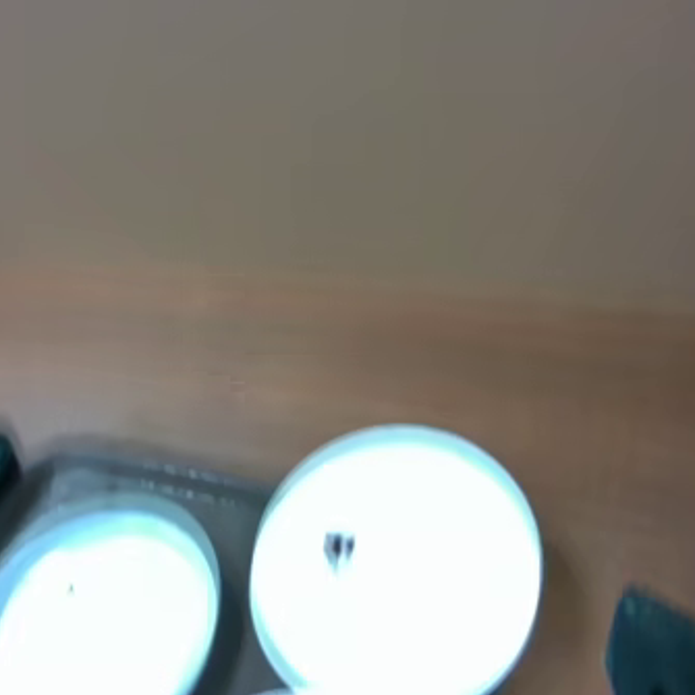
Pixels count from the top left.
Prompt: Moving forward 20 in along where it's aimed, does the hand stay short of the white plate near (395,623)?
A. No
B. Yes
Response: A. No

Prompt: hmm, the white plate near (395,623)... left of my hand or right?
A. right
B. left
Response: A. right

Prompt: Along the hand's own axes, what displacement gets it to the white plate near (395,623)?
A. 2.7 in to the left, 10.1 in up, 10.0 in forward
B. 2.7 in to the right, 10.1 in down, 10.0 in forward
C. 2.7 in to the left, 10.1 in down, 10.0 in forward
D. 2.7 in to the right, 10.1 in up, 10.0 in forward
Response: B. 2.7 in to the right, 10.1 in down, 10.0 in forward

